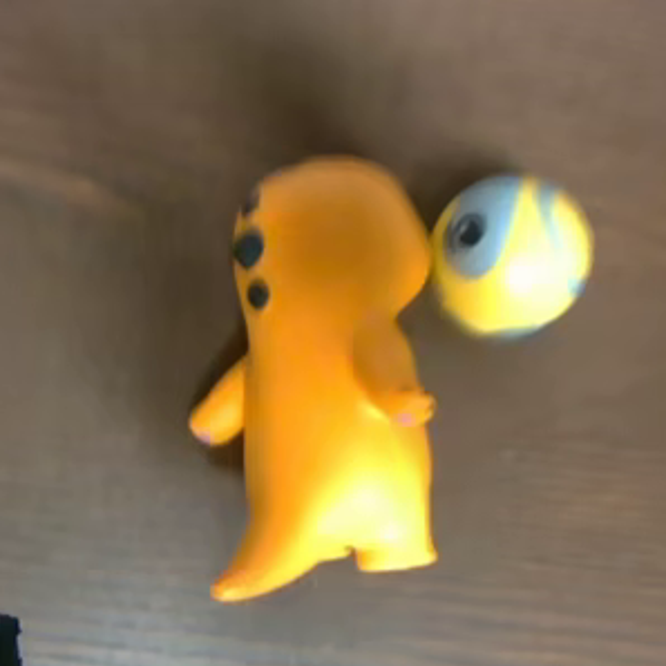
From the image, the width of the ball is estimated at 5.5 cm.
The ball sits 24.2 cm from the camera.
